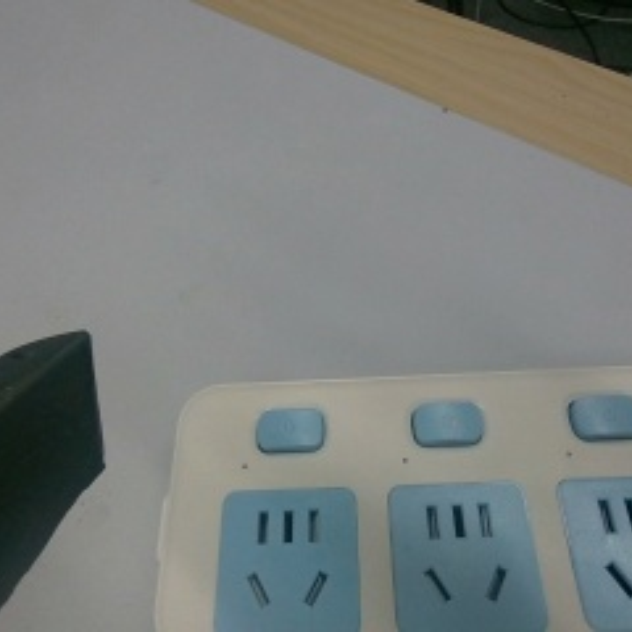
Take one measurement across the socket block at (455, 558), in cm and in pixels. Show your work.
Real span ≈ 3.3 cm
Edges: (394, 560), (536, 556)
Span in pixels = sqrt((536 - 394)^2 + (560 - 556)^2) = 142 px
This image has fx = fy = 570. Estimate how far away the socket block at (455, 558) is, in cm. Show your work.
Depth = focal length * real span / span in pixels = 570 * 3.3 / 142 = 13.2 cm
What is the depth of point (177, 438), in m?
0.157
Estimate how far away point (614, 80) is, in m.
0.298
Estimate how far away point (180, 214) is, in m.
0.240
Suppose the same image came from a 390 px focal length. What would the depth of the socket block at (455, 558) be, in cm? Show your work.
Depth = focal length * real span / span in pixels = 390 * 3.3 / 142 = 9.1 cm
